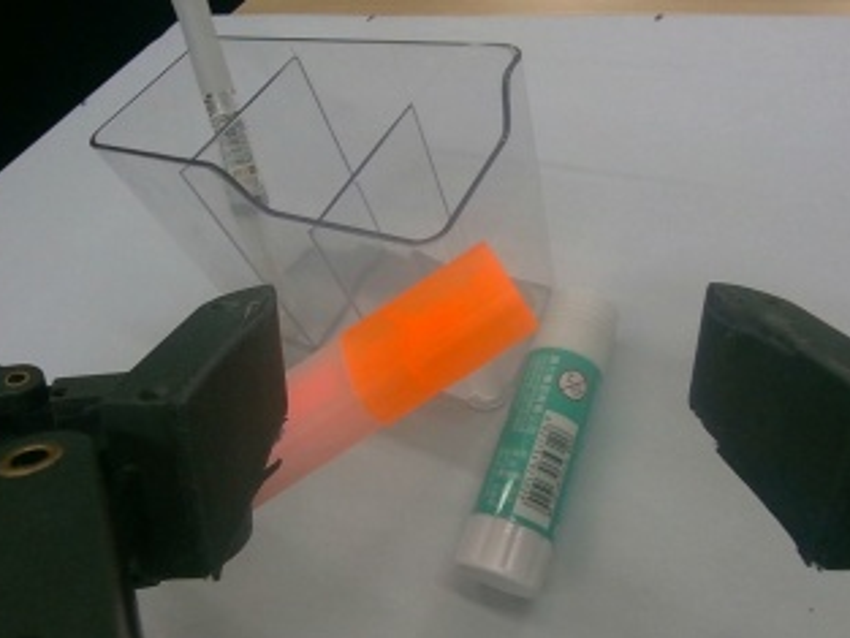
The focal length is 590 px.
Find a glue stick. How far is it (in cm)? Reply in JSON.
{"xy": [514, 522], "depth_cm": 15.8}
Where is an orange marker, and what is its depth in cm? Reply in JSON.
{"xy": [457, 319], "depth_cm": 11.8}
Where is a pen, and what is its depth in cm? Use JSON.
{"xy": [213, 80], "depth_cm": 20.5}
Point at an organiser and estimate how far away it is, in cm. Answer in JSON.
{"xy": [425, 118], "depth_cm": 19.1}
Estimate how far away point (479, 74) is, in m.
0.167
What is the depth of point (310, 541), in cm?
19.5
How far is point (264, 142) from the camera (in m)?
0.205
